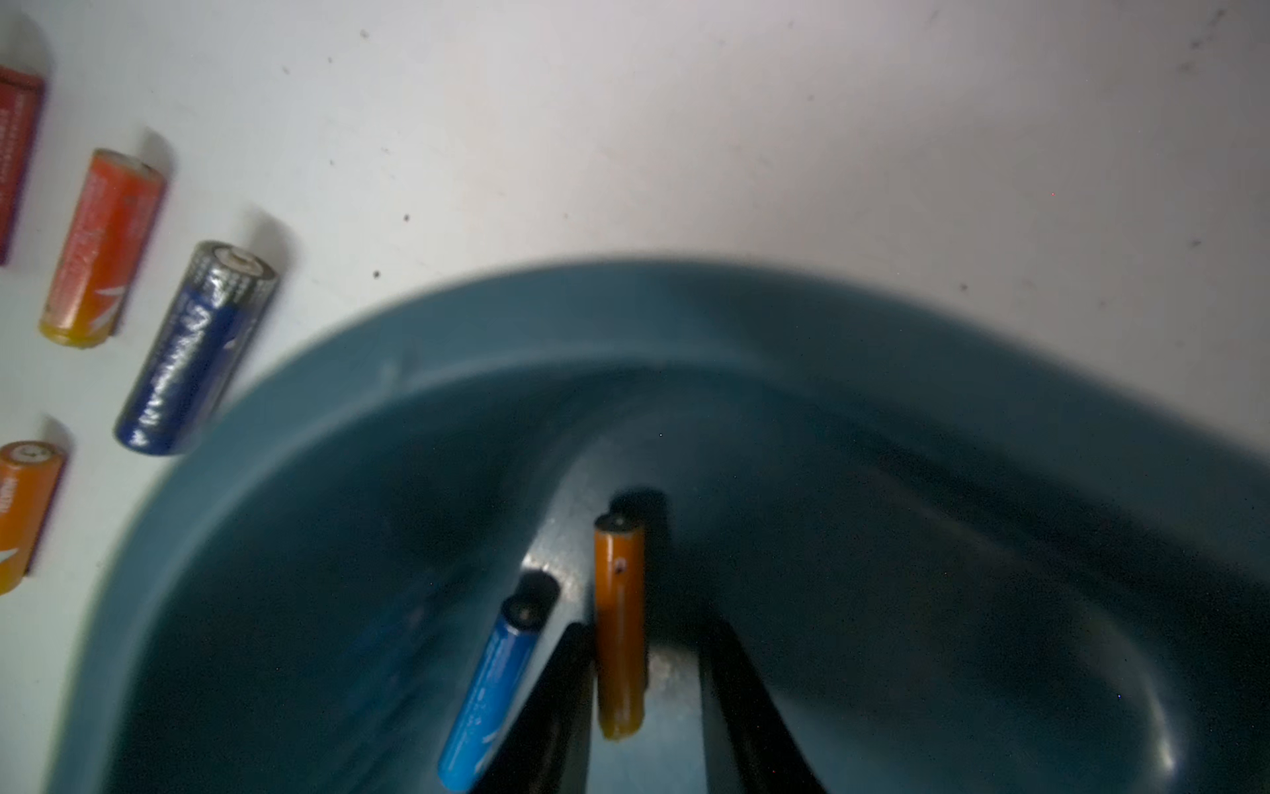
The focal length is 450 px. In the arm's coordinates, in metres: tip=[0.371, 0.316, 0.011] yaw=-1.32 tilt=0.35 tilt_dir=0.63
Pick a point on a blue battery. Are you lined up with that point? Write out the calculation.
Blue battery: at (491, 693)
Going straight down, the gripper lands at: (637, 650)
Error right in the image: about -0.030 m
Error up in the image: about -0.008 m
Image right, in the arm's axes = (cos(yaw), sin(yaw)) = (cos(-1.32), sin(-1.32)) = (0.248, -0.969)
Image up, in the arm's axes = (-sin(yaw), cos(yaw)) = (0.969, 0.248)
Move = error right * image right + error up * image up = -0.030 * (0.248, -0.969) + (-0.008) * (0.969, 0.248) = (-0.015, 0.027) m
Target = tip + move = (0.371, 0.316) + (-0.015, 0.027) = (0.356, 0.343) m
Distance to move = sqrt((-0.015)^2 + 0.027^2) = 0.031 m
Lined up (within 0.02 m)? 0.031 >= 0.02, so no
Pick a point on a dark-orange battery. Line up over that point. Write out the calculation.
Dark-orange battery: at (620, 619)
Going straight down, the gripper lands at: (637, 650)
Error right in the image: about -0.002 m
Error up in the image: about 0.012 m
Image right, in the arm's axes = (cos(yaw), sin(yaw)) = (cos(-1.32), sin(-1.32)) = (0.248, -0.969)
Image up, in the arm's axes = (-sin(yaw), cos(yaw)) = (0.969, 0.248)
Move = error right * image right + error up * image up = -0.002 * (0.248, -0.969) + 0.012 * (0.969, 0.248) = (0.011, 0.005) m
Target = tip + move = (0.371, 0.316) + (0.011, 0.005) = (0.382, 0.321) m
Distance to move = sqrt(0.011^2 + 0.005^2) = 0.012 m
Lined up before the move (within 0.02 m)? 0.012 < 0.02, so yes
